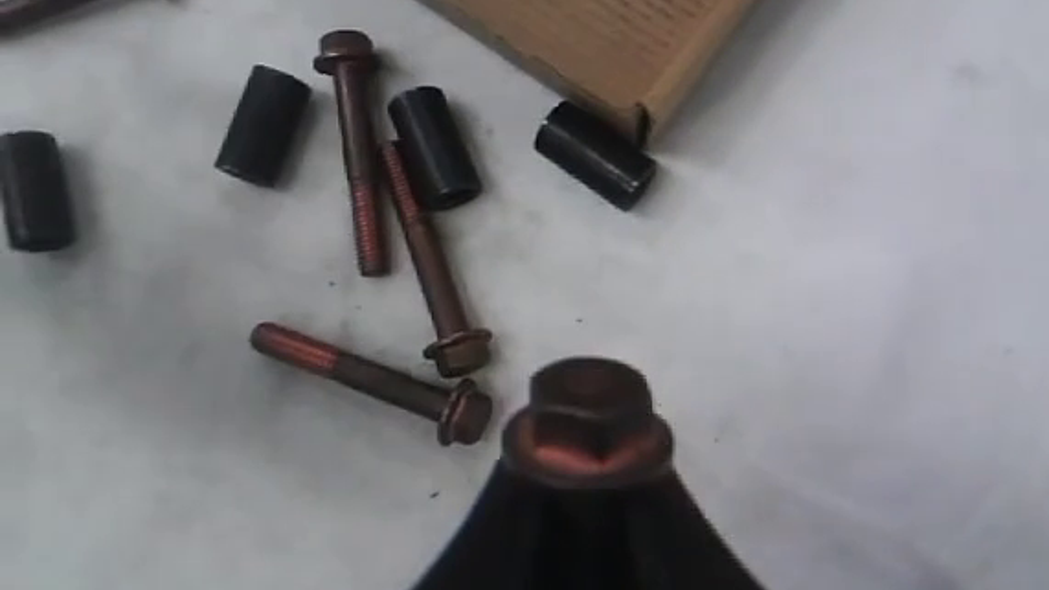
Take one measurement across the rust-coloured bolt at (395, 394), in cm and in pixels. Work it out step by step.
Physical span ≈ 6.9 cm
Endpoints: (270, 358), (486, 421)
Span in pixels = √((486 - 270)² + (421 - 358)²) = 225 px
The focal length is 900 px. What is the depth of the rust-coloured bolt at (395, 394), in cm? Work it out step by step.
Distance = focal length × physical span / span in pixels = 900 × 6.9 / 225 = 27.6 cm
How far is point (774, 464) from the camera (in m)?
0.260
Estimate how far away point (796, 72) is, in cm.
27.8
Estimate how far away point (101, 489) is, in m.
0.271
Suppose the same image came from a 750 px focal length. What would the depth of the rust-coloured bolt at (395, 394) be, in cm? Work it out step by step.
Distance = focal length × physical span / span in pixels = 750 × 6.9 / 225 = 23.0 cm
